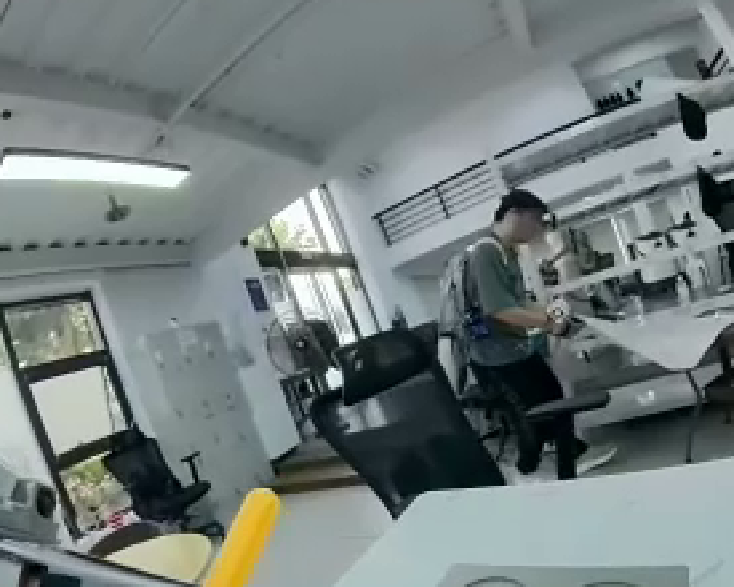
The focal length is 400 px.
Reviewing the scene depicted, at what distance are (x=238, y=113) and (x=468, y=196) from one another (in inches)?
183.18

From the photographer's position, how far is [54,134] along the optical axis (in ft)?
6.669

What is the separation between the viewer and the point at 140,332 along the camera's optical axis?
3.567 meters

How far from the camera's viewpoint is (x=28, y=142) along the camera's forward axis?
1.948 meters

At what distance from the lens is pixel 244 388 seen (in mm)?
3890

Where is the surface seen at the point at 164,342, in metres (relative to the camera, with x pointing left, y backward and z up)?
(1.776, -3.279, -0.368)

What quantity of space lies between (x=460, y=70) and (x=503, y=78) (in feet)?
1.084

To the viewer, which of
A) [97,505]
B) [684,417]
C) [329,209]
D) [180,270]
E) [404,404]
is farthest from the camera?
[329,209]

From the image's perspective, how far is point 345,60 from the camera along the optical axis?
9.077 ft

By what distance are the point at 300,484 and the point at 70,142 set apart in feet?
10.505

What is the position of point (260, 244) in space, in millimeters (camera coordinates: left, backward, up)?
(1412, -5439, 696)

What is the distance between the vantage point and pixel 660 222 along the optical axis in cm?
680.2

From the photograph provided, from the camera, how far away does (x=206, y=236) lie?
14.333ft

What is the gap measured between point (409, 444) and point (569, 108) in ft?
25.904

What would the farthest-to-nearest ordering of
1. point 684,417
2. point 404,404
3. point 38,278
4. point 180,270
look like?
point 180,270, point 38,278, point 684,417, point 404,404

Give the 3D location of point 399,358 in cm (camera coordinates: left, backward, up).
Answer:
(-9.7, -119.8, -19.0)

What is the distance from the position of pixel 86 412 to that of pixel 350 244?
4.215 meters

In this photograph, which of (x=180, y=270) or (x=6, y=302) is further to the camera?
(x=180, y=270)

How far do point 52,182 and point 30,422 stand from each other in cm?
194.3

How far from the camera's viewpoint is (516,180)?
287.0 centimetres

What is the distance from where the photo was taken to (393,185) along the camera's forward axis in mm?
7246

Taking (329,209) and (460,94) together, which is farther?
(329,209)

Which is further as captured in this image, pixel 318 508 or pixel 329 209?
pixel 329 209
